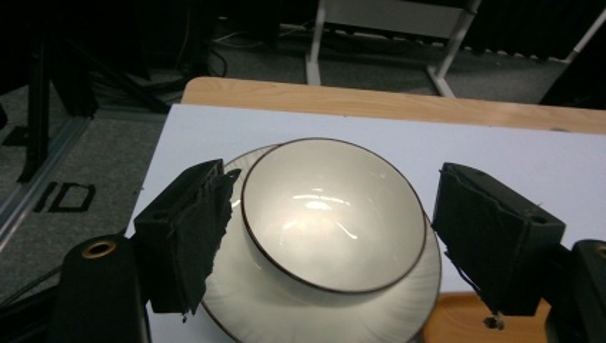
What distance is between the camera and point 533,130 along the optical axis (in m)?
0.420

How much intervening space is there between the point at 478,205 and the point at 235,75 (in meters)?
1.597

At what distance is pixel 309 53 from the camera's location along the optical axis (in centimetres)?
167.1

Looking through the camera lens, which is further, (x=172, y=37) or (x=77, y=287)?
(x=172, y=37)

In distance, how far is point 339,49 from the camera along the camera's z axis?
75.29 inches

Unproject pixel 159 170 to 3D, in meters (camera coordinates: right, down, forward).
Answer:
(-0.130, -0.001, 0.281)

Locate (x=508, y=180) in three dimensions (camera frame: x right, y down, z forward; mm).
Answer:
(225, 10, 338)

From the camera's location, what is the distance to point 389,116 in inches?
16.85

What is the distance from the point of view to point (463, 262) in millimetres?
86

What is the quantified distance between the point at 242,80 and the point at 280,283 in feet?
1.110

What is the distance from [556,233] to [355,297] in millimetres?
108

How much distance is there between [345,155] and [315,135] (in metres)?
0.120

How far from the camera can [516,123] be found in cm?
46.4

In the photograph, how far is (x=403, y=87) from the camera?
1701mm

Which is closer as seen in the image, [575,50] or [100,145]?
[100,145]

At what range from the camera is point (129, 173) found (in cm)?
106.8

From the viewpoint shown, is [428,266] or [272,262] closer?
[272,262]

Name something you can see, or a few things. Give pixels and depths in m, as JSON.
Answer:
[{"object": "plate", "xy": [236, 306], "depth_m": 0.197}, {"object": "bowl", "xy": [332, 215], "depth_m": 0.252}]
